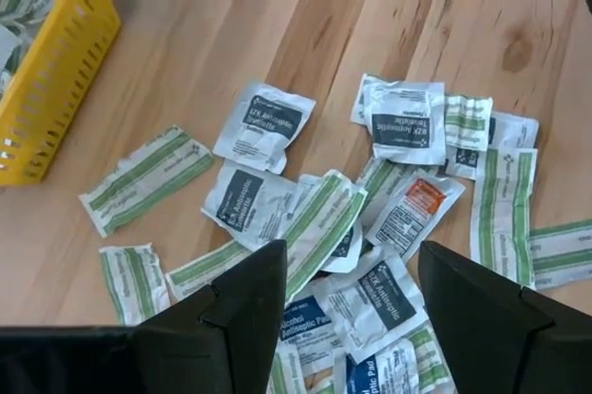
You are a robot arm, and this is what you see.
Input: Figure out the length of the green-and-white strip located at [159, 169]. Report lengths in inches.
Output: 3
Input: From this vantage point, how far off is the green-and-white strip located at [159, 169], in inches?
Output: 9
Input: Determine whether the white square packet located at [266, 122] is narrower than 4 inches. Answer yes or no.
Output: Yes
